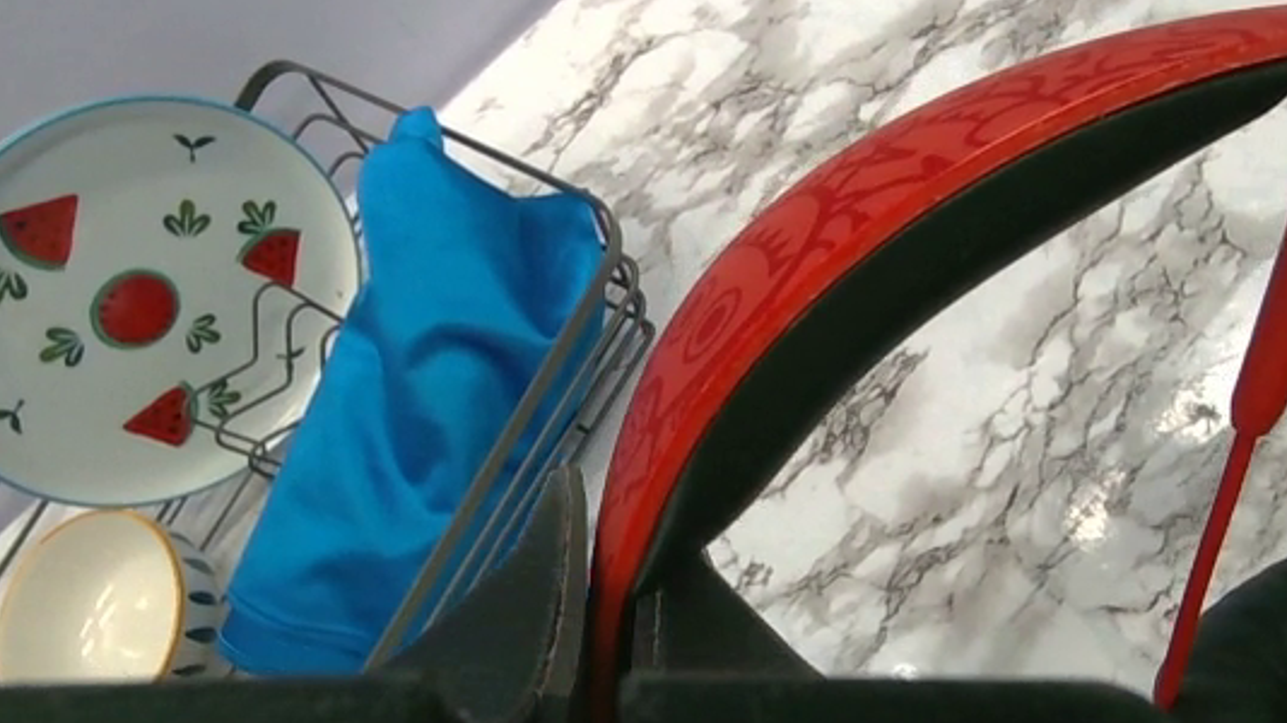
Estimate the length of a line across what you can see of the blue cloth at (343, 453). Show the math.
Physical span ~ 23.9 cm
Edge pixels: (226, 654), (498, 188)
Span in pixels = sqrt((498 - 226)**2 + (654 - 188)**2) = 540 px
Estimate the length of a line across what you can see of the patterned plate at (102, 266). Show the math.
Physical span ~ 19.8 cm
Edge pixels: (37, 494), (209, 103)
Span in pixels = sqrt((209 - 37)**2 + (494 - 103)**2) = 427 px
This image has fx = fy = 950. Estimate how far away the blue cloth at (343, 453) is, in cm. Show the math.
Depth = focal length * physical span / span in pixels = 950 * 23.9 / 540 = 42.0 cm
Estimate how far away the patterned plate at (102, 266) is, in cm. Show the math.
Depth = focal length * physical span / span in pixels = 950 * 19.8 / 427 = 44.1 cm
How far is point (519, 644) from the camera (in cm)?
8.5
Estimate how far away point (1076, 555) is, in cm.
39.0
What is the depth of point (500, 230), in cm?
39.5
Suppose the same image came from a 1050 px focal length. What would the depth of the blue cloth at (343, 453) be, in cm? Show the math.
Depth = focal length * physical span / span in pixels = 1050 * 23.9 / 540 = 46.5 cm
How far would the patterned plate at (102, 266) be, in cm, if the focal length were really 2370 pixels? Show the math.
Depth = focal length * physical span / span in pixels = 2370 * 19.8 / 427 = 109.9 cm
